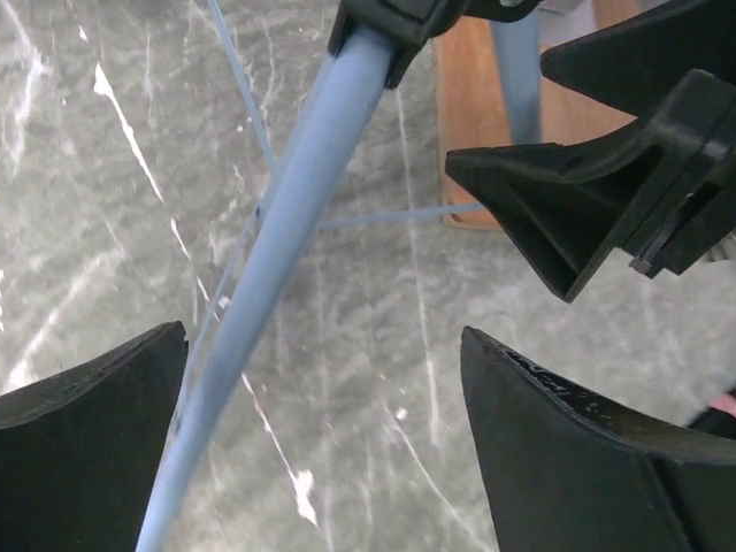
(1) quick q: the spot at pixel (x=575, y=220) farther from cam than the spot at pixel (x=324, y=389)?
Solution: nope
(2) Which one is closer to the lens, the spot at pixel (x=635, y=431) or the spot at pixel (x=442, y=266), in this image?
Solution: spot at pixel (x=635, y=431)
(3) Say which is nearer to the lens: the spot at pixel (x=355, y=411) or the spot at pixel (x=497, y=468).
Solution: spot at pixel (x=497, y=468)
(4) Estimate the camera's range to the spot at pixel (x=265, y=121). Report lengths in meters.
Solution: 0.350
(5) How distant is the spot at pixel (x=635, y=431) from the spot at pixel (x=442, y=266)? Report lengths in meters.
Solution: 0.303
